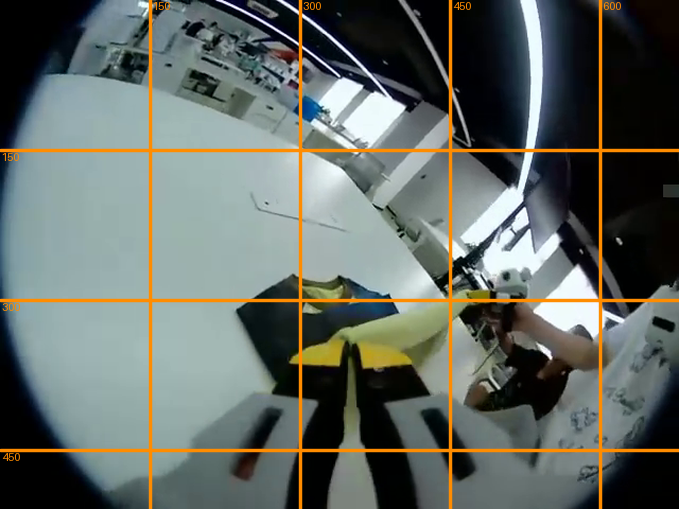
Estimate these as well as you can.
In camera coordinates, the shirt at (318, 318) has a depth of 1.0 feet.
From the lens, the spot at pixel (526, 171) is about 8.8 feet away.
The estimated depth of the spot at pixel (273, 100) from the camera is 6.7 feet.
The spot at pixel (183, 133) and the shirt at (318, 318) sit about 1.8 feet from each other.
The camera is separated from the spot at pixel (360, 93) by 19.1 feet.
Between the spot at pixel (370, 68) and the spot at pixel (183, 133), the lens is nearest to the spot at pixel (183, 133).
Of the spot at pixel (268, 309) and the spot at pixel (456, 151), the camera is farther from the spot at pixel (456, 151).
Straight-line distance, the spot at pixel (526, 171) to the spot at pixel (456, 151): 8.0 feet.
